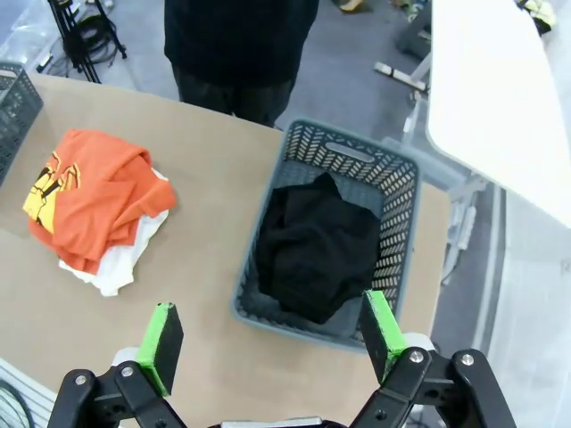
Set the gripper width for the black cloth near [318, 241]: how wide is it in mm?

161 millimeters

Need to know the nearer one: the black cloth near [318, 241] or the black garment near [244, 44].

the black cloth

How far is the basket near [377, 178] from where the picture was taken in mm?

557 millimeters

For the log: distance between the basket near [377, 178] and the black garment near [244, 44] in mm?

381 millimeters

